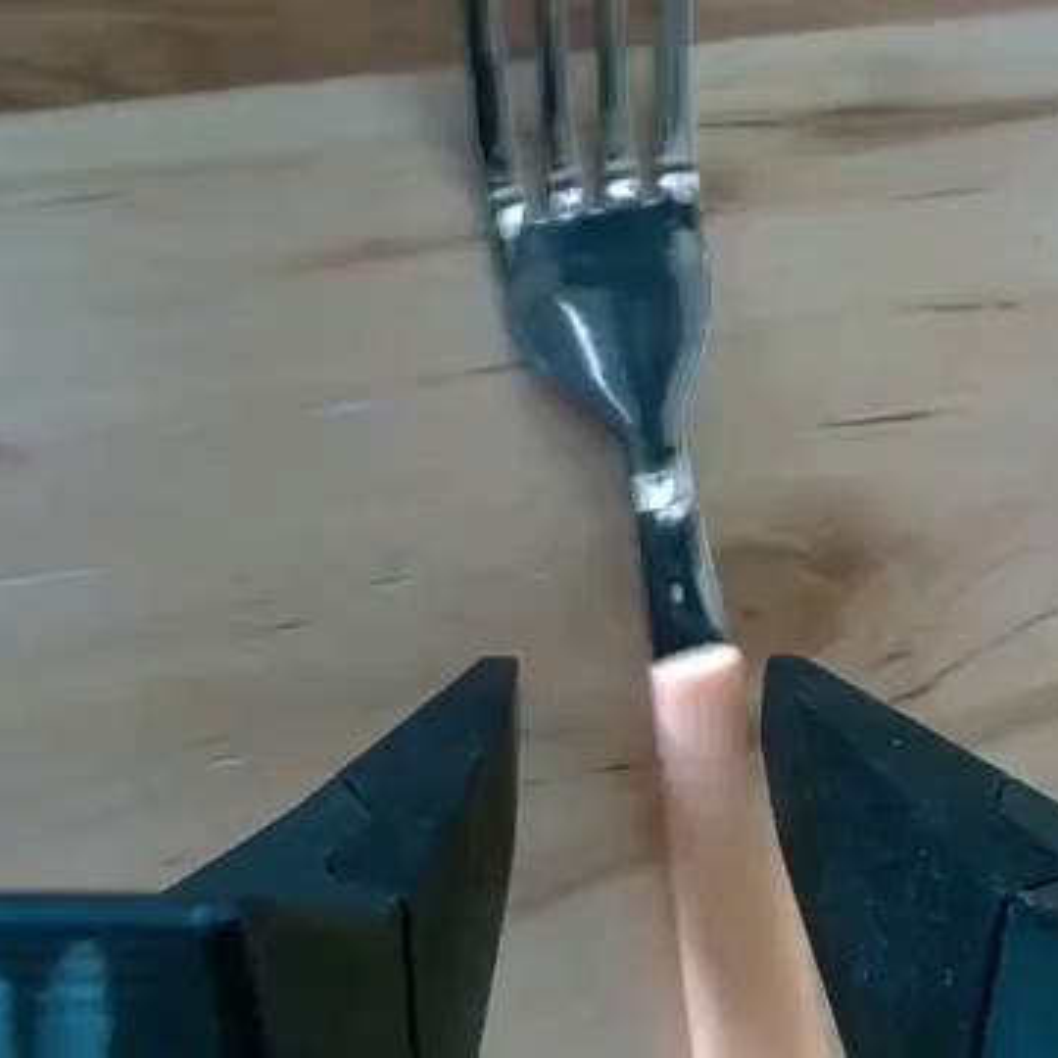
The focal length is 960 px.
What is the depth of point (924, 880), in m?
0.070
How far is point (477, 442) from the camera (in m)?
0.109
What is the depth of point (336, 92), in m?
0.098
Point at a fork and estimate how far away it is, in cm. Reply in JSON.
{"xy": [612, 280], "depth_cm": 10.1}
